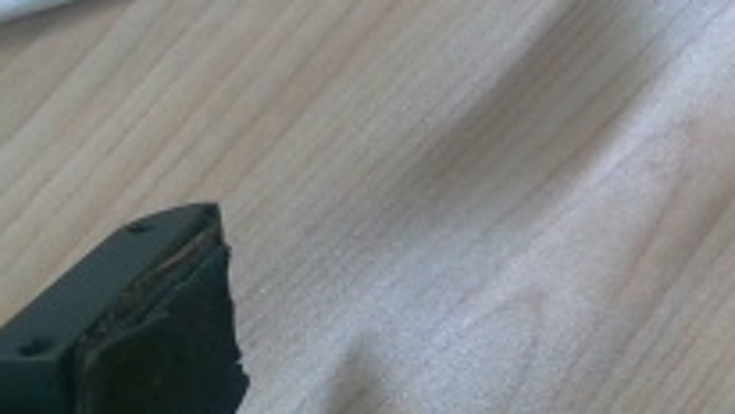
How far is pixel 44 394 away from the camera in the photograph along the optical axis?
70mm

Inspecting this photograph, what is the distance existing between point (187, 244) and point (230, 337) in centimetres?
1.6

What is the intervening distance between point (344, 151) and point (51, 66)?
0.213 feet

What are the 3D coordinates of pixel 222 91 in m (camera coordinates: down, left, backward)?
(-0.022, 0.027, -0.154)

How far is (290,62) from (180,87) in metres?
0.022

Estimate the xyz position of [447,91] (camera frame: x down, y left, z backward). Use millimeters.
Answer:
(-21, -15, -142)

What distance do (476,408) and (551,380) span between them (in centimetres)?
1.3

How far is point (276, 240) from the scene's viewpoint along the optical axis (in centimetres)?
14.0

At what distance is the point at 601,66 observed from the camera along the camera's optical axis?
13.6 cm

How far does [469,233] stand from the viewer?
0.431 ft

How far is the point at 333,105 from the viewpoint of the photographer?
147 millimetres

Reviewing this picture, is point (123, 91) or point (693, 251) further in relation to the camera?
point (123, 91)

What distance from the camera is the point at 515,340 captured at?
0.123 metres

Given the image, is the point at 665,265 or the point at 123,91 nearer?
the point at 665,265

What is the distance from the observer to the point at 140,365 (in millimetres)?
81

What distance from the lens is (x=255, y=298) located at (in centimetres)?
13.7

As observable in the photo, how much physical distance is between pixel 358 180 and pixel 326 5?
0.038 m

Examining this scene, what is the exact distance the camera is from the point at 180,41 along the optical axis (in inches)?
6.33

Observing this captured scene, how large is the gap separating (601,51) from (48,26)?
11.1cm

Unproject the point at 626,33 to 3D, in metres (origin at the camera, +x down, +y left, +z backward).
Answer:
(-0.031, -0.047, -0.137)

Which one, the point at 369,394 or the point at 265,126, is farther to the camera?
the point at 265,126
